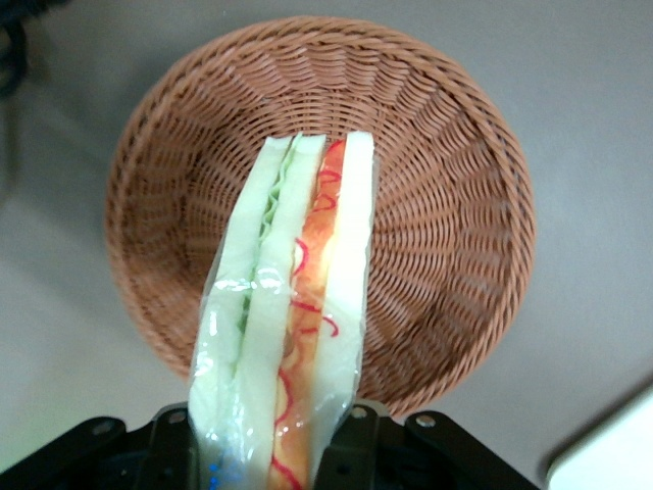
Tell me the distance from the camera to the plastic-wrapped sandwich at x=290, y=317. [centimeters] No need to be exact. 12
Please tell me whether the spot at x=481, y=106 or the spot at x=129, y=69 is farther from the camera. spot at x=129, y=69
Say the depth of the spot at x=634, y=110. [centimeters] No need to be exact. 29
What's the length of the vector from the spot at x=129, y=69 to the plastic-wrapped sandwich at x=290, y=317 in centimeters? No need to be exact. 27
